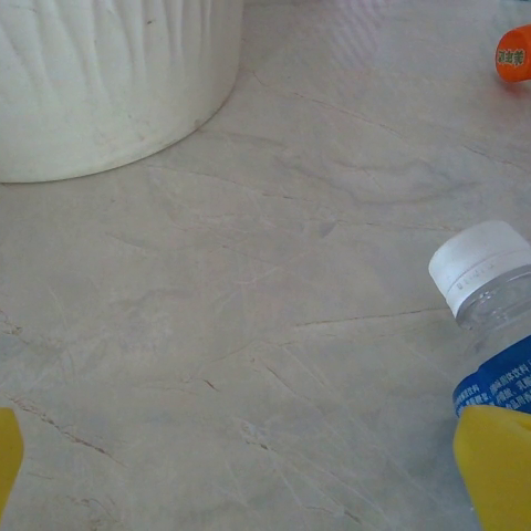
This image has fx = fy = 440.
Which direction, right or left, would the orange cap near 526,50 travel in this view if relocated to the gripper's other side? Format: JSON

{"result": "left"}

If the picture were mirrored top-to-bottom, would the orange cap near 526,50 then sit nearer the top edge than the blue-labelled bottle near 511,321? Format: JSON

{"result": "no"}

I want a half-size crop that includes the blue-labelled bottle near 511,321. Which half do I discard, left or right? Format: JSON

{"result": "left"}

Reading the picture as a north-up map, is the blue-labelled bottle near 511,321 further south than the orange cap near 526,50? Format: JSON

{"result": "yes"}

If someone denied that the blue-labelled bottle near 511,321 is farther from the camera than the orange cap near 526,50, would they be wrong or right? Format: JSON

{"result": "right"}

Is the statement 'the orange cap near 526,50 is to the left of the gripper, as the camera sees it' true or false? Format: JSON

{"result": "false"}

